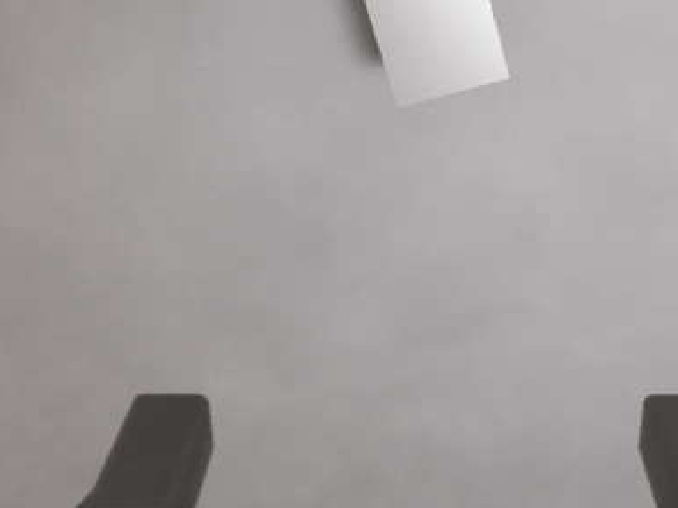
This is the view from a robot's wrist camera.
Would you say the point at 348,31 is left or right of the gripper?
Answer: Going by the photo, left.
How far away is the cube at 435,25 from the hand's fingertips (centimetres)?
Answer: That's about 21.3 cm.
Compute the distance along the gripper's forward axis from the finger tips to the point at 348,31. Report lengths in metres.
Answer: About 0.254 m along the axis.
